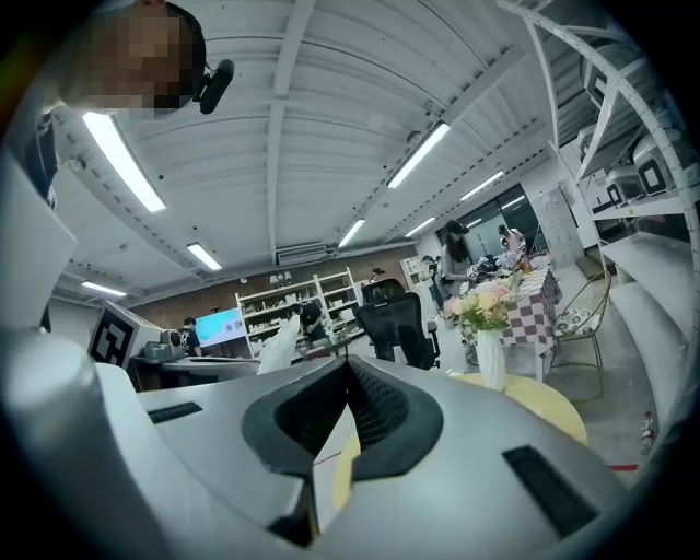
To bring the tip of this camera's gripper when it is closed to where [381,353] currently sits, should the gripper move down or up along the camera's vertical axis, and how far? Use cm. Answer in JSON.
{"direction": "down", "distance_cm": 59.1}

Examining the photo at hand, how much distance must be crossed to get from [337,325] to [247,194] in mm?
3368

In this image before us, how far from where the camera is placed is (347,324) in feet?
13.750

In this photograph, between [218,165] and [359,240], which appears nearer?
[218,165]

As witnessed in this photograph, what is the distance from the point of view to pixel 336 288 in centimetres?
461.0

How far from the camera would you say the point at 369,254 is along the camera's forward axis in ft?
16.610

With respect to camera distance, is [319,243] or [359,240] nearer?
[319,243]

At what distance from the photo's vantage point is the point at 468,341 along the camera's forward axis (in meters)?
1.209

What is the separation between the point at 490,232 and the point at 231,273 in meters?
7.452

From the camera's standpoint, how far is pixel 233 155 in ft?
4.492

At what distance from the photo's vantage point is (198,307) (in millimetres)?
3331

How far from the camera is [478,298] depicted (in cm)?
33.9

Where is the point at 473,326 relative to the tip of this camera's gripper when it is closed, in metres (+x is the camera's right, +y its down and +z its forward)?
(0.320, 0.075, 0.255)

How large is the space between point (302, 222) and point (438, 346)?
3.203 meters

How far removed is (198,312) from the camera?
3298 mm

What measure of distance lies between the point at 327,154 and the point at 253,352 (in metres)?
4.097

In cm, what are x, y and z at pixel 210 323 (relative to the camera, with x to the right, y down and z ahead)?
(-344.5, 113.9, 327.9)

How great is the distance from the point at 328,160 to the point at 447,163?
2336mm

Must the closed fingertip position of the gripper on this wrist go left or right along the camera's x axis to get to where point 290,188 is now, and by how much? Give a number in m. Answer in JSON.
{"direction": "left", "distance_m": 0.915}

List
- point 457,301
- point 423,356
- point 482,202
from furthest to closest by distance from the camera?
point 482,202, point 423,356, point 457,301

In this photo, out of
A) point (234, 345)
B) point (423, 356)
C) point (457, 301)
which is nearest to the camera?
point (457, 301)

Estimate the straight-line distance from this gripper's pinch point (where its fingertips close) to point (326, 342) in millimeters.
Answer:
2153

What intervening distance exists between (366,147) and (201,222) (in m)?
2.769

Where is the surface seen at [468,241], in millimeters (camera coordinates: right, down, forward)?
(3751, -1140, 4590)

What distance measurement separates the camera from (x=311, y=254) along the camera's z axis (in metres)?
4.252

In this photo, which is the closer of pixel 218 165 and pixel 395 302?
pixel 395 302

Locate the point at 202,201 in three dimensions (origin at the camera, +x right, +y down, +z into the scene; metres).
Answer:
(-2.059, -1.045, 1.732)
